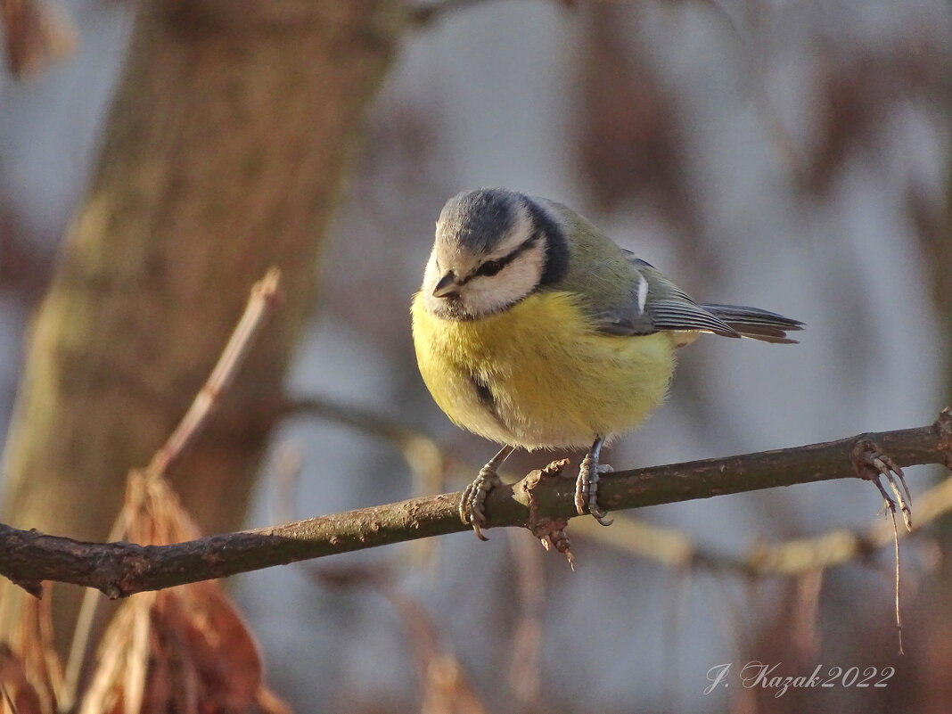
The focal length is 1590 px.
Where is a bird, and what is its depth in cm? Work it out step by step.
Location: (553, 333)
Edge pixels: (414, 296), (793, 341)
Apparent span = √((793 - 414)² + (341 - 296)²) = 382 px
Physical span ≈ 9.5 cm
Depth = focal length × physical span / apparent span = 1590 × 9.5 / 382 = 39.5 cm
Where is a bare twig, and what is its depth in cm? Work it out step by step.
Location: (221, 370)
Edge pixels: (158, 473), (280, 271)
Apparent span = √((280 - 158)² + (473 - 271)²) = 236 px
Physical span ≈ 5.3 cm
Depth = focal length × physical span / apparent span = 1590 × 5.3 / 236 = 35.7 cm
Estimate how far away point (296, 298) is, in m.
0.482
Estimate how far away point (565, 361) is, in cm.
38.2
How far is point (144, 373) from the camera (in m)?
0.459
